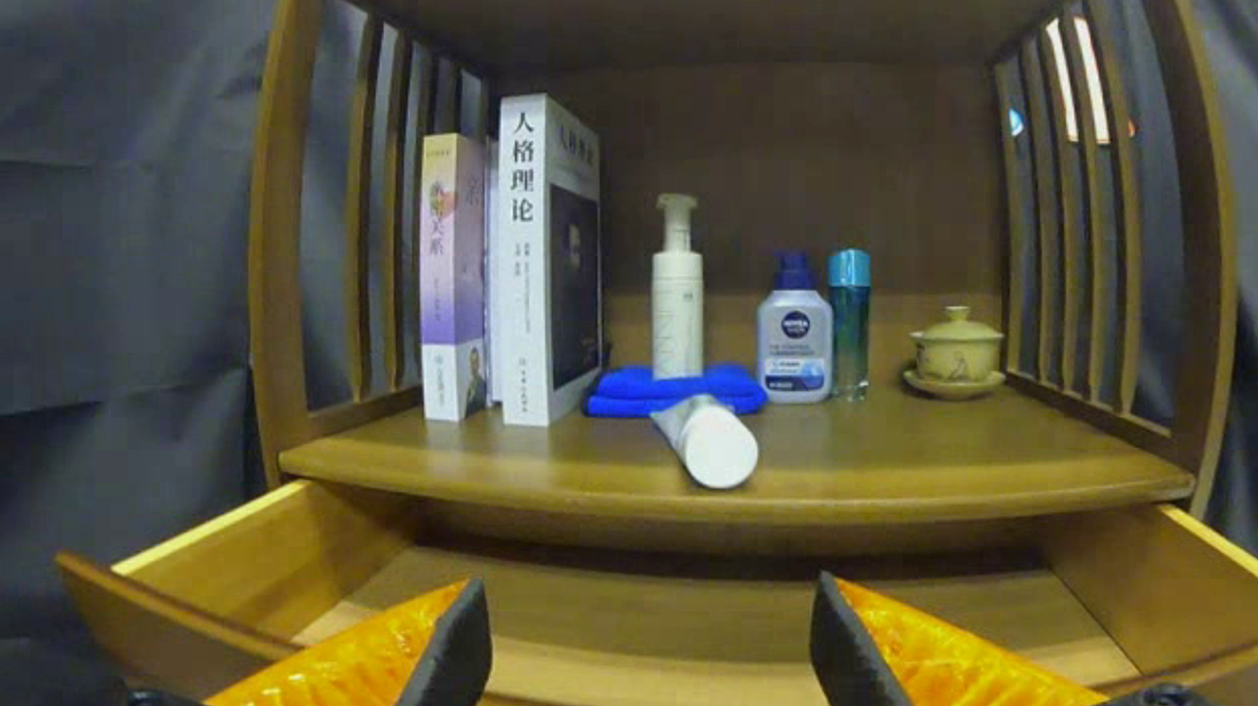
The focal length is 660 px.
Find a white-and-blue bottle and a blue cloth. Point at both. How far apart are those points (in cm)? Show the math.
White-and-blue bottle: at (792, 341), depth: about 52.3 cm
Blue cloth: at (631, 392), depth: about 49.1 cm
Gap in the image plane: about 13.5 cm
Depth gap = 52.3 - 49.1 = 3.2 cm
Distance = sqrt(gap in the image plane^2 + depth gap^2) = sqrt(13.5^2 + 3.2^2) = 13.9 cm
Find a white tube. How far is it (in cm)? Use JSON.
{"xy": [701, 428], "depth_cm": 32.6}
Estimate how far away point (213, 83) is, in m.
0.803
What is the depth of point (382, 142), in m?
0.487
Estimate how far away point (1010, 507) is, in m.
0.279
